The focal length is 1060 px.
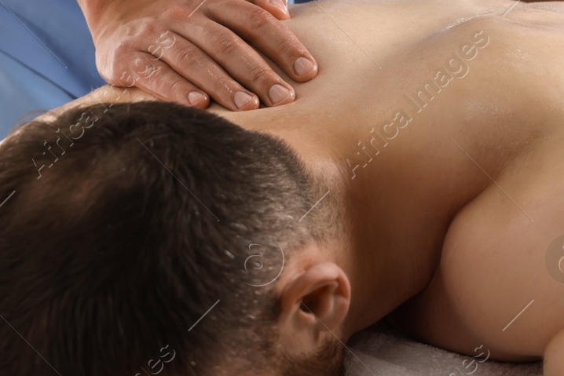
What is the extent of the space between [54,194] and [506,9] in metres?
0.59

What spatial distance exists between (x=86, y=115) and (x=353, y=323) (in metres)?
0.29

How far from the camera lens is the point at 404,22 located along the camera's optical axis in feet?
3.72

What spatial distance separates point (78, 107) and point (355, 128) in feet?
0.80

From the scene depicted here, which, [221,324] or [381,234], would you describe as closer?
[221,324]

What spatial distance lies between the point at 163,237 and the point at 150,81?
0.29m

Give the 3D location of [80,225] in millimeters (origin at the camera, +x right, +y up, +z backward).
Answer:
(-142, -26, -784)

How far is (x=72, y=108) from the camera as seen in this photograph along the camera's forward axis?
3.13ft

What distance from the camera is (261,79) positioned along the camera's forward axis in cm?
100

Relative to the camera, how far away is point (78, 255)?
0.78 meters

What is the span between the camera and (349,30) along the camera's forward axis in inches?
43.5

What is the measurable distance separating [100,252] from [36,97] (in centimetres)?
63

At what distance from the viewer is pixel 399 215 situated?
0.94 metres

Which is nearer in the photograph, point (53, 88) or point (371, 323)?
point (371, 323)

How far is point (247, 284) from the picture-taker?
0.81m

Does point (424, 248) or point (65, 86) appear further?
point (65, 86)

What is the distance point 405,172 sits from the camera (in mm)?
945

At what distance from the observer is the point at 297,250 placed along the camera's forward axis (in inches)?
33.6

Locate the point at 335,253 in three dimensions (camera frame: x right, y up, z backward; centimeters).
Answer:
(5, -5, -90)

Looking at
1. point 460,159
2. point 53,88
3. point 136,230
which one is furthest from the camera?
point 53,88

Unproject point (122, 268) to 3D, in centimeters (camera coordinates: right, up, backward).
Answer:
(-11, -6, -77)

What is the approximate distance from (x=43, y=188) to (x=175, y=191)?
3.8 inches

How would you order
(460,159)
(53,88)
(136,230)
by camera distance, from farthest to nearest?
(53,88)
(460,159)
(136,230)
